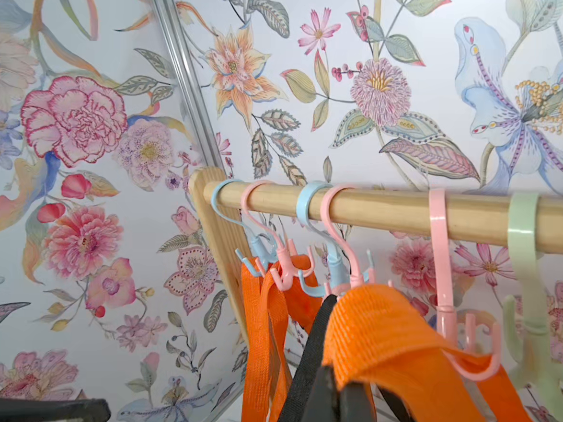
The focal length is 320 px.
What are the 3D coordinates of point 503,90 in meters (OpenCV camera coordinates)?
(0.268, -0.137, 0.345)

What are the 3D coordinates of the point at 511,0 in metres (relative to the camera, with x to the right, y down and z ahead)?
(0.252, -0.216, 0.308)

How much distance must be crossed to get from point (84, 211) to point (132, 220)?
0.276ft

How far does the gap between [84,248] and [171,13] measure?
0.482 m

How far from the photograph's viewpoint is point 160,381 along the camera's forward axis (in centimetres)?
80.5

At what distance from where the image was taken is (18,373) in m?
0.646

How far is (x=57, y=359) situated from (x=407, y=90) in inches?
29.80

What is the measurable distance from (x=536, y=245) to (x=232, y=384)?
3.022 feet

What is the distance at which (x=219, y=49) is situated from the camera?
68.0cm

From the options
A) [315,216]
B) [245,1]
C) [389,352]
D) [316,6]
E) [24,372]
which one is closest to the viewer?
[389,352]

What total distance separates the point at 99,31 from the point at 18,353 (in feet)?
1.830

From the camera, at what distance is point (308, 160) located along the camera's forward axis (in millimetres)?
622

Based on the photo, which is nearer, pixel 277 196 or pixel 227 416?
pixel 277 196

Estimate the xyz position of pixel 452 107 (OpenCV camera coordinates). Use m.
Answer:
(0.229, -0.130, 0.396)

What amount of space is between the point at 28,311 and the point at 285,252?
0.534m

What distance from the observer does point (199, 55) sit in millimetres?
730

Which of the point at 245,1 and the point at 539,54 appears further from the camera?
the point at 245,1

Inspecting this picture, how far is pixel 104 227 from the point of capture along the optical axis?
0.708 m

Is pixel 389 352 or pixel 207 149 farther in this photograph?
pixel 207 149

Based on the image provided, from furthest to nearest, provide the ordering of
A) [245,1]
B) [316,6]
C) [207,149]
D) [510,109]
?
[207,149]
[245,1]
[316,6]
[510,109]

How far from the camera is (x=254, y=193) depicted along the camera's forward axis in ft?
1.109

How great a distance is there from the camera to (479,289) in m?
0.469

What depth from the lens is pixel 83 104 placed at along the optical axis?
2.187ft
